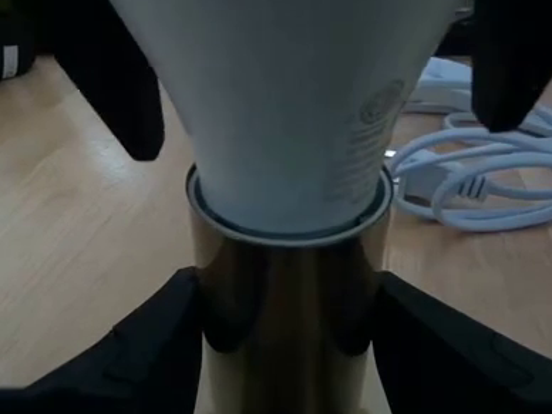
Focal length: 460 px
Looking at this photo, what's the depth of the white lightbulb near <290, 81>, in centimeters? 5.9 centimeters
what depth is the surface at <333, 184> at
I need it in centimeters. 7.4 centimeters
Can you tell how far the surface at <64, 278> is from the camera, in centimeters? 17.7 centimeters
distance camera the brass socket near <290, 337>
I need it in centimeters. 8.9 centimeters
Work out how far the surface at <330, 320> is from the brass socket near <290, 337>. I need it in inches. 0.3 inches
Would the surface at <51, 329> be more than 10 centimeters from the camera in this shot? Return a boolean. True
